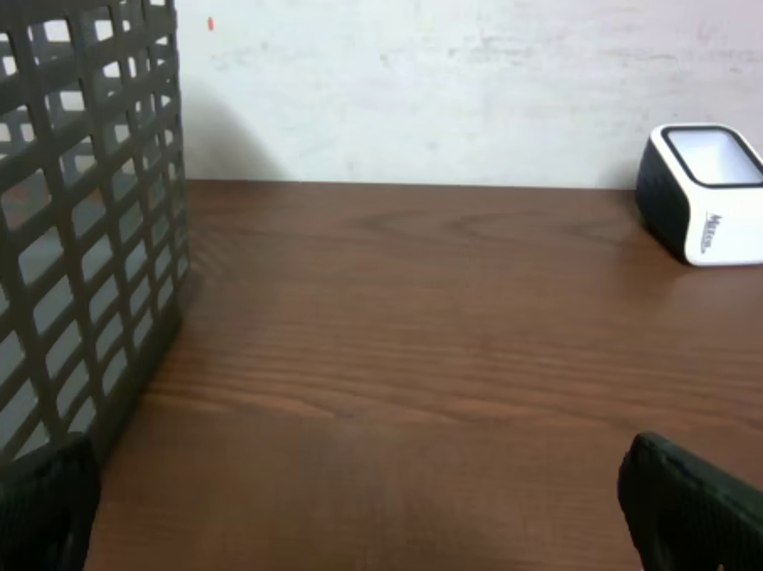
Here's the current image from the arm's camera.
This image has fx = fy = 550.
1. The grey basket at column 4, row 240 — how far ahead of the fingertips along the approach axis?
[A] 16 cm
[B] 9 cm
B
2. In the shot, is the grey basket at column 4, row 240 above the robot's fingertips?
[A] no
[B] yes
B
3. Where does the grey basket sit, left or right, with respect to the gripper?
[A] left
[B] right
A
